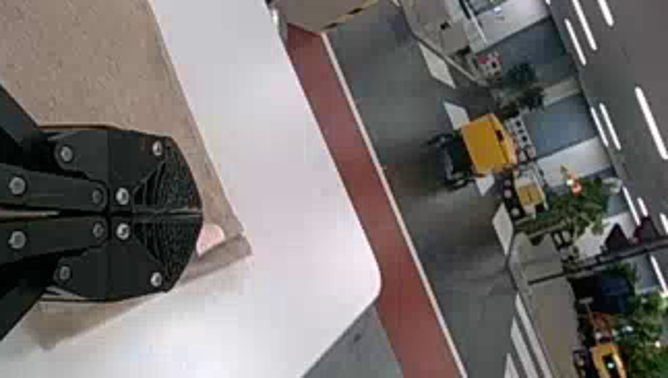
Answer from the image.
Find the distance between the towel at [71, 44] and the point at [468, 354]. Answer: approx. 365 cm
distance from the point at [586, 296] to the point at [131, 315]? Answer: approx. 1378 cm
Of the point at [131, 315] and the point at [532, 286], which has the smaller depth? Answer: the point at [131, 315]
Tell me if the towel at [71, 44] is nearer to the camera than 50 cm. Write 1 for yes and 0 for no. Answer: 1
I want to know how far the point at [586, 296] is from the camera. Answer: approx. 1178 cm
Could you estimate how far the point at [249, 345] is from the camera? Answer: approx. 34 cm
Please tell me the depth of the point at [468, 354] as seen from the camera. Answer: approx. 343 cm
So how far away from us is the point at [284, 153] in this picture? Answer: approx. 49 cm
